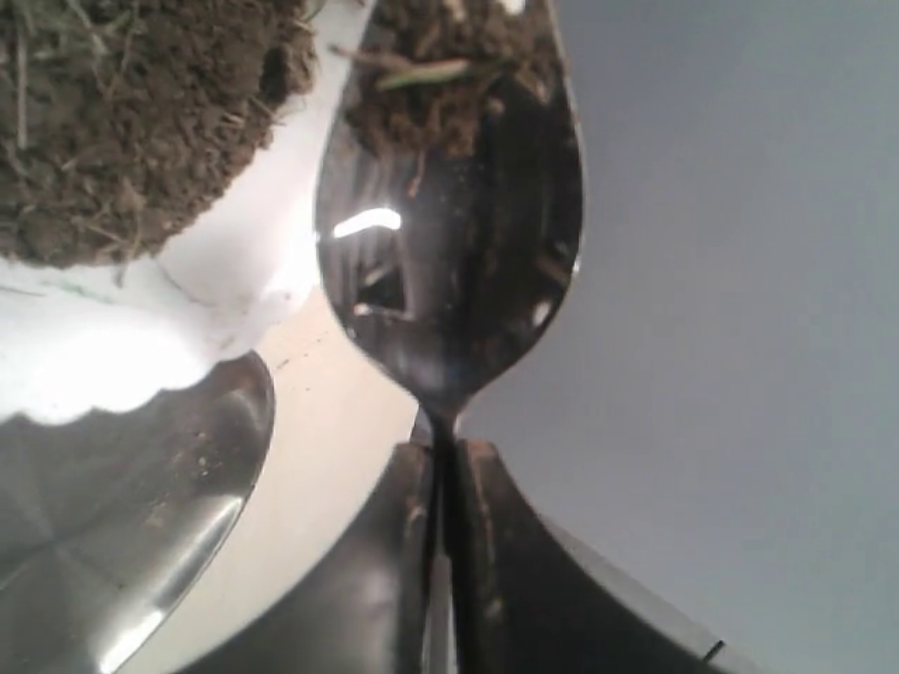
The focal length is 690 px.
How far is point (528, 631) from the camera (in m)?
0.065
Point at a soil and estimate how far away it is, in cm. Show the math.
Location: (451, 62)
Edges: (363, 79), (559, 79)
Apparent span = 559 - 363 = 196 px
True span ≈ 2.9 cm
Distance = focal length × true span / apparent span = 690 × 2.9 / 196 = 10.2 cm
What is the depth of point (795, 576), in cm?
82.3
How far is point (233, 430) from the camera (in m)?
0.311
